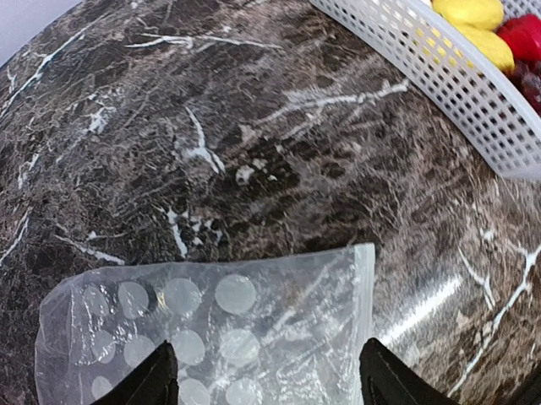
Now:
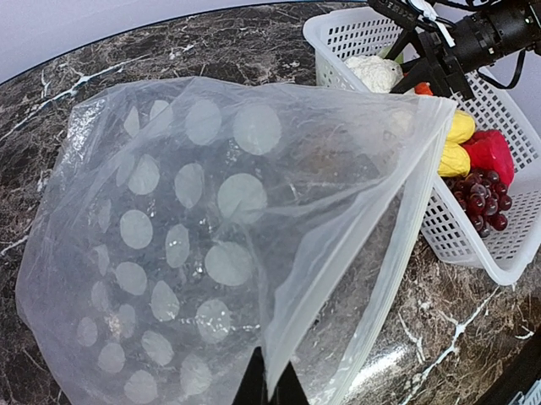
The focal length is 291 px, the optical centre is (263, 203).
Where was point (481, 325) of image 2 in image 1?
out of view
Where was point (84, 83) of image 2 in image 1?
[48, 63]
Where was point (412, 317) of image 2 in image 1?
[475, 252]
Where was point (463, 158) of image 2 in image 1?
[503, 49]
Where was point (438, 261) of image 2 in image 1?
[495, 176]
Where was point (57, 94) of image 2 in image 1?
[23, 83]
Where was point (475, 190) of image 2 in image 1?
[528, 82]
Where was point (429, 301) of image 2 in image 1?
[493, 229]
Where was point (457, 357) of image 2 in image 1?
[530, 295]
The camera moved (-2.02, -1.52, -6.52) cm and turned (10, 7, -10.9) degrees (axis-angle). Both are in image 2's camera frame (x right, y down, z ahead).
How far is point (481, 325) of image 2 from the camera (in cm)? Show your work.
In image 1: out of view, so can't triangulate
Depth ~ 28.0 cm
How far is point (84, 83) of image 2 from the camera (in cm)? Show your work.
In image 1: (48, 63)
Lens distortion: too large to triangulate
Depth ~ 33.5 cm
